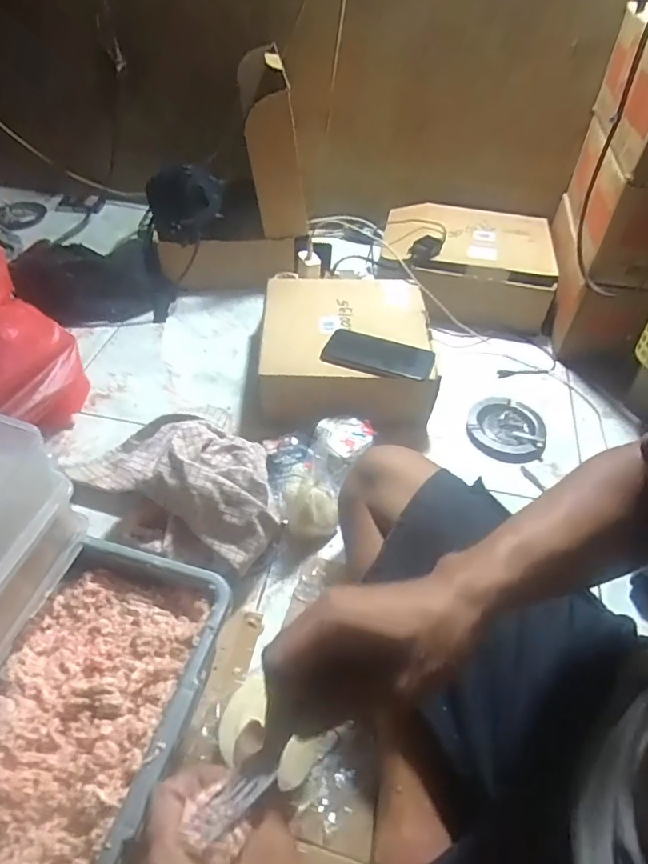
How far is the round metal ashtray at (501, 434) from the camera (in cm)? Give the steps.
Edge pixels: (466, 430), (546, 431)
Real size ≈ 12.4 cm
Apparent size = √((546 − 466)² + (431 − 430)²) = 80 px
Focal length ≈ 550 px
Distance = focal length × real size / apparent size = 550 × 12.4 / 80 = 85.2 cm
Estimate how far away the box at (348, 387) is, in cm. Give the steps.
Edge pixels: (257, 375), (440, 376)
Real size ≈ 29.2 cm
Apparent size = √((440 − 257)² + (376 − 375)²) = 183 px
Distance = focal length × real size / apparent size = 550 × 29.2 / 183 = 87.8 cm
